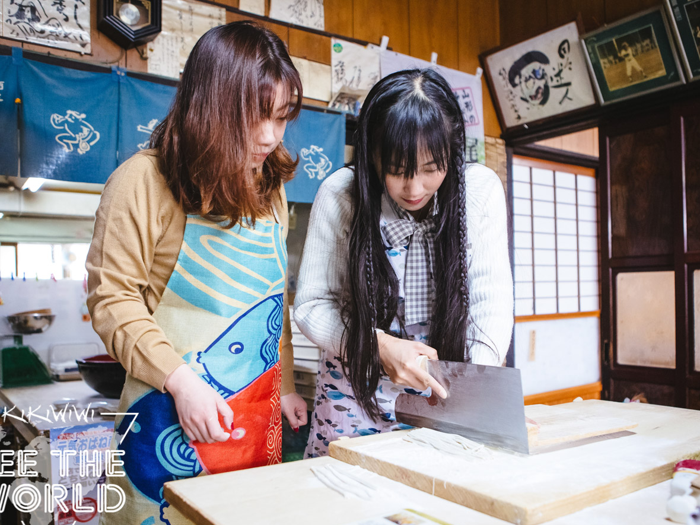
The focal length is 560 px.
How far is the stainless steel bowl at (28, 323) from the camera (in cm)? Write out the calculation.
Endpoints: (6, 318), (55, 316)
Real span ≈ 39.8 cm
Apparent span = √((55 − 6)² + (318 − 316)²) = 49 px
Distance from the camera = focal length × real span / apparent span = 560 × 39.8 / 49 = 454.9 cm
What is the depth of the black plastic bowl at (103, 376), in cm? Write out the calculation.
Endpoints: (76, 359), (121, 392)
Real span ≈ 28.2 cm
Apparent span = √((121 − 76)² + (392 − 359)²) = 56 px
Distance from the camera = focal length × real span / apparent span = 560 × 28.2 / 56 = 282.0 cm
